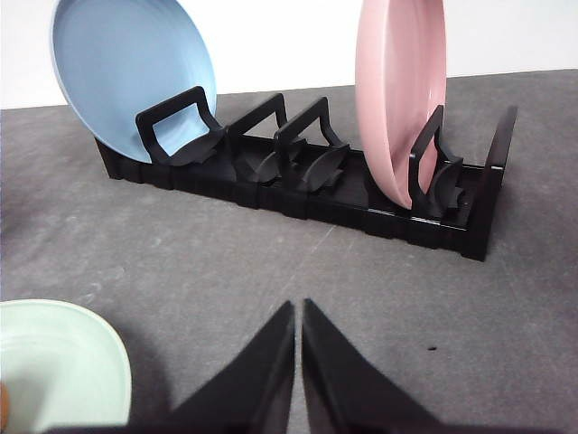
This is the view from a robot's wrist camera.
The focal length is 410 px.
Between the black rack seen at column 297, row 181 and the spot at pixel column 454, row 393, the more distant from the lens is the black rack seen at column 297, row 181.
